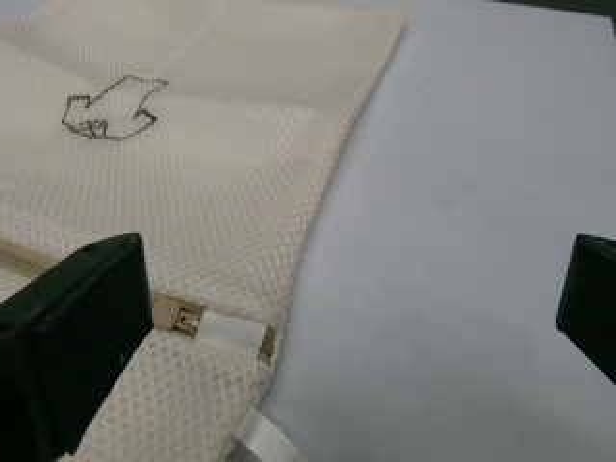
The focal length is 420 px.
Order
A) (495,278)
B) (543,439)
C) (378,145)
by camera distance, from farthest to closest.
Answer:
(378,145), (495,278), (543,439)

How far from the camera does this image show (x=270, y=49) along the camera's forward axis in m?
0.31

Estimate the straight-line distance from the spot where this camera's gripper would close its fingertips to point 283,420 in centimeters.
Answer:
7.0

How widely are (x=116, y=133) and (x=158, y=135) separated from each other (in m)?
0.03

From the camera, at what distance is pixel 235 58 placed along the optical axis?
0.969 ft

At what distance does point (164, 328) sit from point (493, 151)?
0.20m

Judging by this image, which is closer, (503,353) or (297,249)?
(503,353)

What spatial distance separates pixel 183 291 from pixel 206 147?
3.67 inches

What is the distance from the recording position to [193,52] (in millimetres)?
299

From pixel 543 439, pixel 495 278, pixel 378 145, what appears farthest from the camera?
pixel 378 145

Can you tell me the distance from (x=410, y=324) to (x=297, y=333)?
0.149 ft

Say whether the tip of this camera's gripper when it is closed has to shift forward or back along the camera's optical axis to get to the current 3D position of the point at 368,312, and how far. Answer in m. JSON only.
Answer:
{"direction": "forward", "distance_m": 0.058}

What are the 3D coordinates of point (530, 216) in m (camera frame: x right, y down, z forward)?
(0.110, -0.007, 0.204)

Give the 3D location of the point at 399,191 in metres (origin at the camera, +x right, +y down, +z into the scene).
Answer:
(0.047, -0.020, 0.215)

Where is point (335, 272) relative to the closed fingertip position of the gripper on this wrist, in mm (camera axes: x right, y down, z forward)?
(2, 12, 71)

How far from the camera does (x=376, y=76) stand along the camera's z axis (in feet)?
0.93

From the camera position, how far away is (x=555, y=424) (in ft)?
0.47

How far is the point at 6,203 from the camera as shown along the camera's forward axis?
0.20m

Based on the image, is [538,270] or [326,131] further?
[326,131]

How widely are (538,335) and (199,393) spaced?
0.13 meters

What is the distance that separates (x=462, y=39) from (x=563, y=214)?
7.21 inches

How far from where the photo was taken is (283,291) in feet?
0.58

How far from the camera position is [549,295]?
0.18m

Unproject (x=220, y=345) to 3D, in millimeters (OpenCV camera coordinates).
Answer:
(-33, 44, 160)

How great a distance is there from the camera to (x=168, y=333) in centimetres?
16.3

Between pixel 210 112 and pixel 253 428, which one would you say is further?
pixel 210 112

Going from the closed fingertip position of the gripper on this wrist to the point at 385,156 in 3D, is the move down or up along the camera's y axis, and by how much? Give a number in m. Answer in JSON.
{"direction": "up", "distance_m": 0.048}
